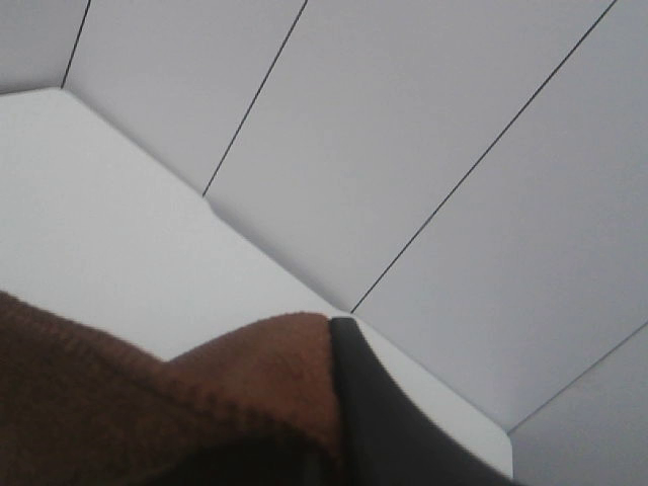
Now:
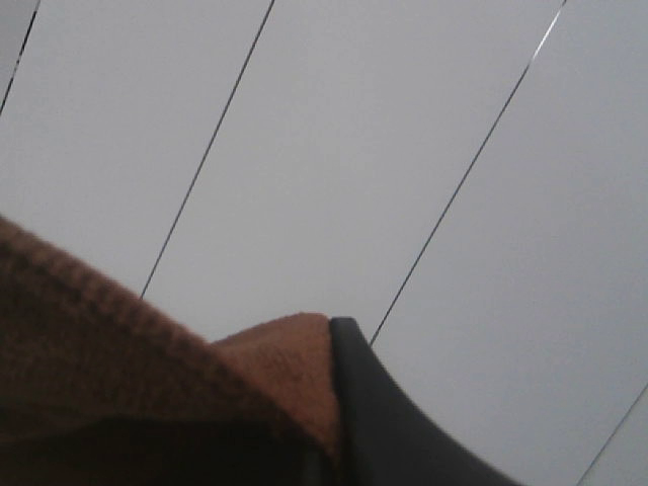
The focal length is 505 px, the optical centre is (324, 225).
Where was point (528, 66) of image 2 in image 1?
out of view
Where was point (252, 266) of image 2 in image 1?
[326, 137]
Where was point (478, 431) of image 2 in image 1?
[502, 308]
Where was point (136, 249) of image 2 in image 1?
[223, 105]
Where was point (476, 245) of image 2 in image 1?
[542, 147]
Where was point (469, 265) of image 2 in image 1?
[530, 165]
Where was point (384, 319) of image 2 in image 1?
[438, 202]
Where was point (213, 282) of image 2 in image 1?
[288, 146]
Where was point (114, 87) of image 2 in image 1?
out of view
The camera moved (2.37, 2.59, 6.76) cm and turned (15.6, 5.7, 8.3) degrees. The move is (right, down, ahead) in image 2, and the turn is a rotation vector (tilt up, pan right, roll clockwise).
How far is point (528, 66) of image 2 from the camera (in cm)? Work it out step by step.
Match in image 1: out of view, so can't triangulate
Estimated depth: about 69.4 cm
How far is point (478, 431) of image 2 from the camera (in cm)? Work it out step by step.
Match in image 1: (502, 308)
Lens distortion: small
With the camera's turn undone = (502, 308) rotated by (-15.6, -5.7, -8.3) degrees = (479, 429)
Disparity in y = 429 - 431 = -2 px, too small to triangulate
Estimated depth: about 75.6 cm
